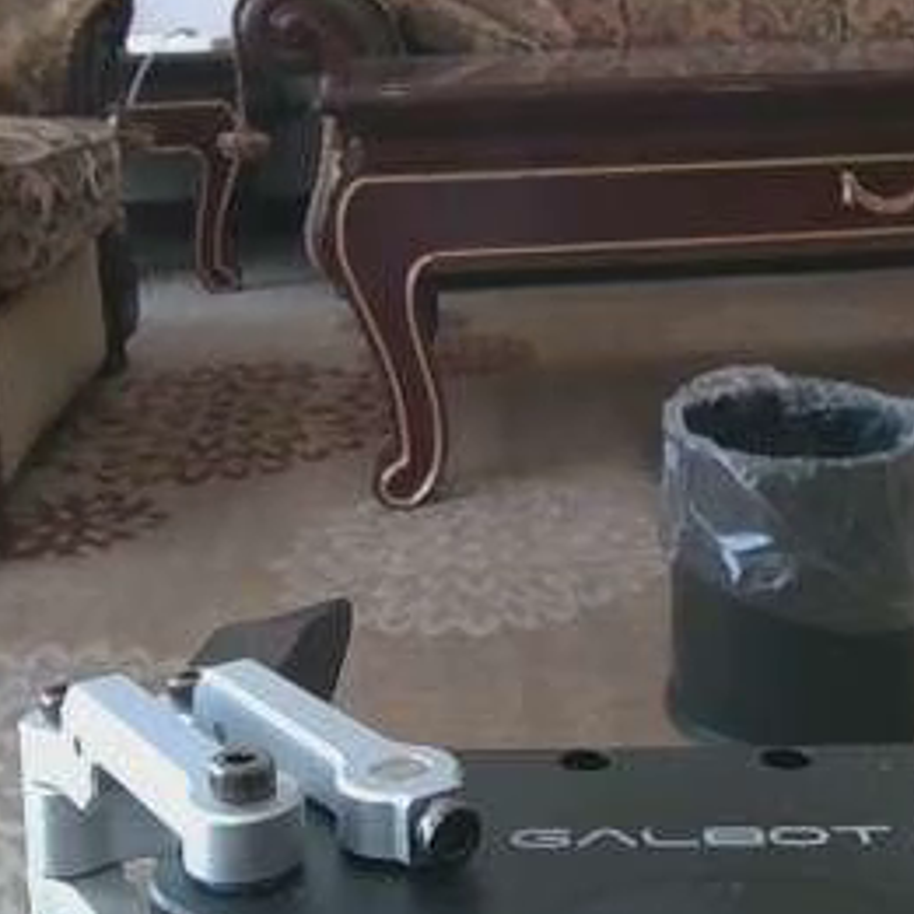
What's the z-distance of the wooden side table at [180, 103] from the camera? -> 109.4 in
